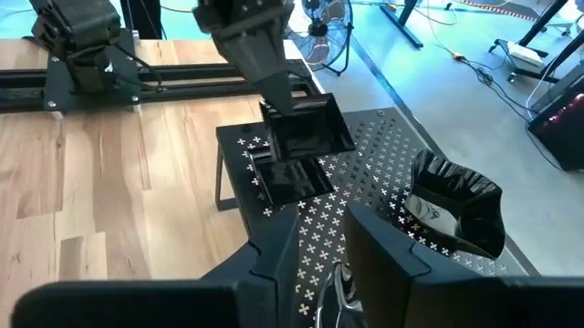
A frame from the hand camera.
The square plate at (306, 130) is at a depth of 25 cm.
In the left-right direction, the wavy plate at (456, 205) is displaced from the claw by 14 cm right.
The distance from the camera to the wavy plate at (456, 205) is 28 cm.
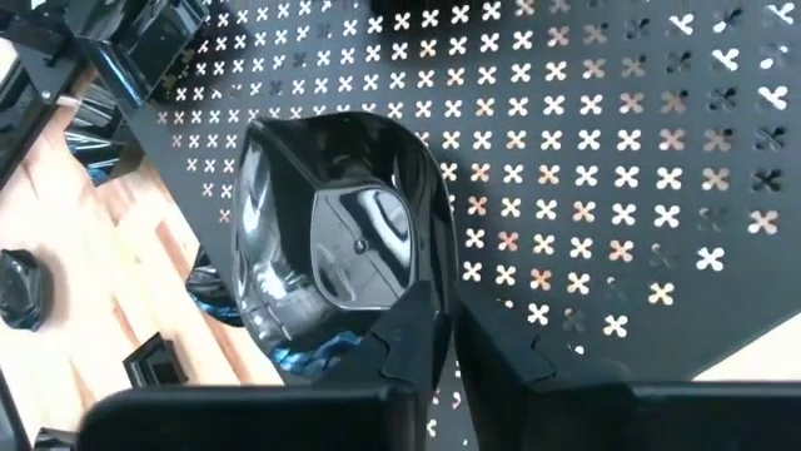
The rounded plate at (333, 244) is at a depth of 16 cm.
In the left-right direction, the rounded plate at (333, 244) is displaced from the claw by 4 cm left.
